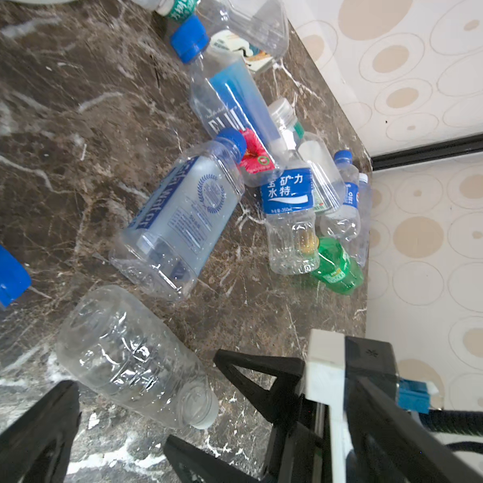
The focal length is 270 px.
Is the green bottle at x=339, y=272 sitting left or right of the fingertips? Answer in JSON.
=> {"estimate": "right"}
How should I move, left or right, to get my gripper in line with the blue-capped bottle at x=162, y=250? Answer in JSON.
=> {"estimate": "left"}
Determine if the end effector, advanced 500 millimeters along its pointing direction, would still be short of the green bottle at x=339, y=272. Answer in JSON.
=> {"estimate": false}
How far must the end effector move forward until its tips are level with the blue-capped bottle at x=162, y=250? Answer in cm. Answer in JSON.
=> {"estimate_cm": 9.7}
